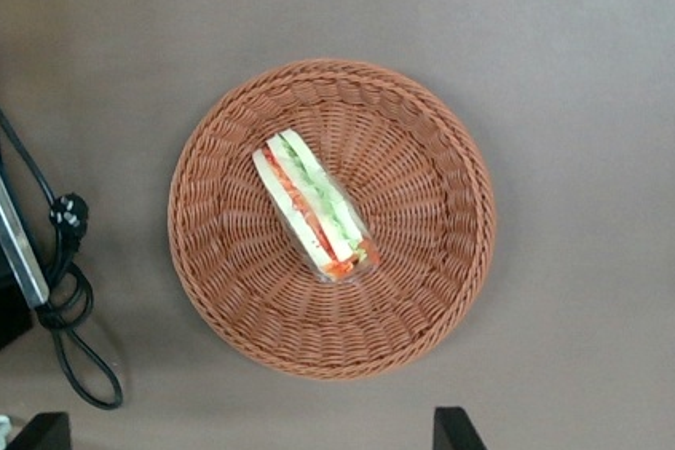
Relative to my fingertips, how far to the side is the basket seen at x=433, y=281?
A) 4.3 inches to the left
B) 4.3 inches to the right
B
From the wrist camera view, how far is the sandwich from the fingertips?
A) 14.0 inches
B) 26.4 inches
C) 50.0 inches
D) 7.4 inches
A
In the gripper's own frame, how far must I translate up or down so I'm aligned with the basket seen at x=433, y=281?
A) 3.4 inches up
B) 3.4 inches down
B
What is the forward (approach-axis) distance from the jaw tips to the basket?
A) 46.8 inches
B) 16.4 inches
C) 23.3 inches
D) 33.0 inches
B
